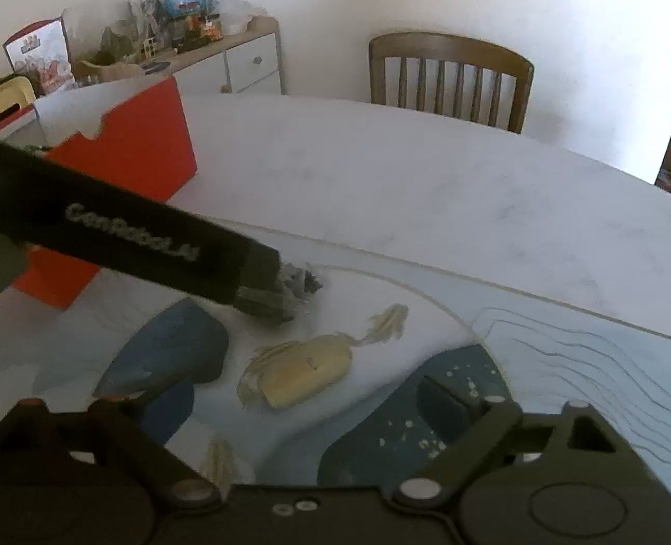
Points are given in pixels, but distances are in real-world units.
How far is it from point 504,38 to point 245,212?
97.5 centimetres

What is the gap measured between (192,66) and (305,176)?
2.026 ft

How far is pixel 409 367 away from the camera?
0.678 feet

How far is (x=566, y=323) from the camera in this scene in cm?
22.5

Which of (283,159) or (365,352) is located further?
(283,159)

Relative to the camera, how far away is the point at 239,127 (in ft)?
1.498

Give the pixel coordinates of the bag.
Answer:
[303, 282]

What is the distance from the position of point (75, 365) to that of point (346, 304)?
0.601ft

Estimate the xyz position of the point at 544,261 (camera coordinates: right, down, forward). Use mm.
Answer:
(161, -10, 268)

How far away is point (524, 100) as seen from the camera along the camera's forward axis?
2.814 ft

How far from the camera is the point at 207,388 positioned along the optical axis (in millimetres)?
197

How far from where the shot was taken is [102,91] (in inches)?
13.20

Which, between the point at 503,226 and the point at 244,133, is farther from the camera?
the point at 244,133

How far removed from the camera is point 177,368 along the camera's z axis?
0.206 metres

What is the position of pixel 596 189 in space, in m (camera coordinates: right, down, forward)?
(0.288, -0.093, 0.348)

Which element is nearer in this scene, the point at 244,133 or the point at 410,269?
the point at 410,269

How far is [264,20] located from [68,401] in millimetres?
1198

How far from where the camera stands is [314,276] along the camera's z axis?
0.242 metres
